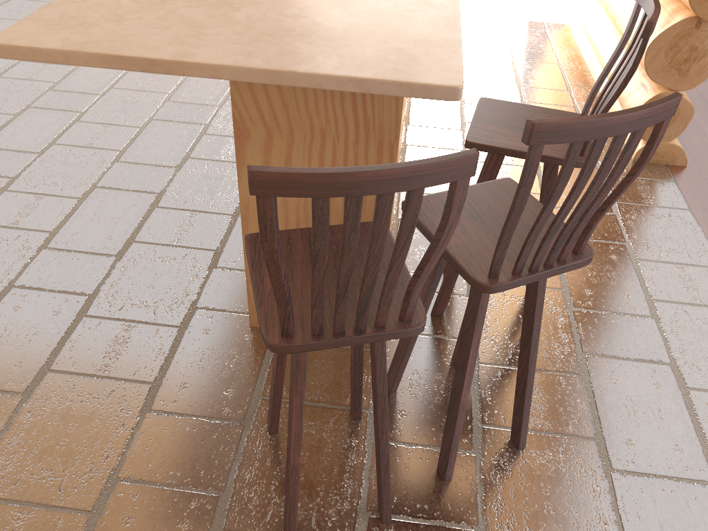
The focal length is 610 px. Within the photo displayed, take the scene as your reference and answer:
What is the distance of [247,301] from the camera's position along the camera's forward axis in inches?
97.1

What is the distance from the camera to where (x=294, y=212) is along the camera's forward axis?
217 cm

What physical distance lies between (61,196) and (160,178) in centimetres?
51

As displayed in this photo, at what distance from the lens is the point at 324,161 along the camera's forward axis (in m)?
2.02

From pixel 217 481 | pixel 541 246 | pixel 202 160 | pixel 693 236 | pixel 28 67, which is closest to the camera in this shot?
pixel 541 246

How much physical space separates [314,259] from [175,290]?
1716mm

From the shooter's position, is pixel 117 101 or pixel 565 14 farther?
pixel 565 14

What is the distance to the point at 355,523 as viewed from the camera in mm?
1919

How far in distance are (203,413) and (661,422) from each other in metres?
1.69

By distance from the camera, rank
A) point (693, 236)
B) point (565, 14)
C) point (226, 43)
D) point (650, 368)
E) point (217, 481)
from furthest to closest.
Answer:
point (565, 14)
point (693, 236)
point (650, 368)
point (217, 481)
point (226, 43)

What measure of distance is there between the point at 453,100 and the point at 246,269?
1.18 metres

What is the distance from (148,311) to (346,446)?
1055mm

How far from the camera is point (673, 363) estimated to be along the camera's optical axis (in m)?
2.51

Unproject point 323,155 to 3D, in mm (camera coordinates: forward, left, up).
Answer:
(2009, 99, 359)

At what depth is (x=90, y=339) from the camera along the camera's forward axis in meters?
2.46

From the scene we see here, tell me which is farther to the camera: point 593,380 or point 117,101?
point 117,101

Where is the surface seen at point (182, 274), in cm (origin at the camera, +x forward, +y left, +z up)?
(279, 78, -4)

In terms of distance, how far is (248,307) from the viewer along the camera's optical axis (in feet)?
8.17

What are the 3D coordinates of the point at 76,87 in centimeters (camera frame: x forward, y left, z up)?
(424, 192, 123)

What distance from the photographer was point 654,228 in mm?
3259

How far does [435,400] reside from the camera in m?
2.31

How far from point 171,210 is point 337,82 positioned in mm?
1923

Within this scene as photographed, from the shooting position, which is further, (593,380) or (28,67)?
(28,67)
